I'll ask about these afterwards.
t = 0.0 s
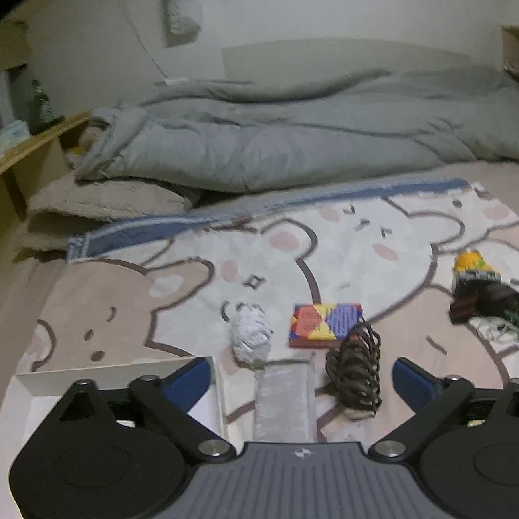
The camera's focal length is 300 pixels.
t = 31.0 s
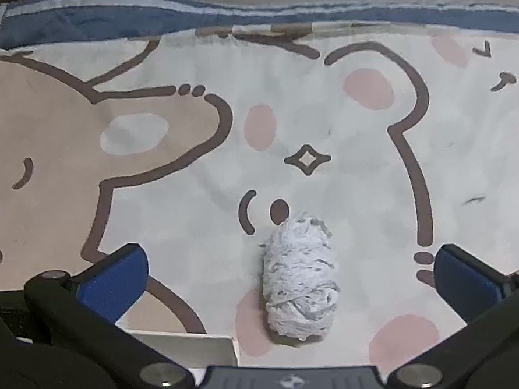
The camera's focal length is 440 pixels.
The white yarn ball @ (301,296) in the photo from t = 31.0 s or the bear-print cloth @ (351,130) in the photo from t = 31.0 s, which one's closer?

white yarn ball

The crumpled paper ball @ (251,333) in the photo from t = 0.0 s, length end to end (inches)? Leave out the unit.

3.3

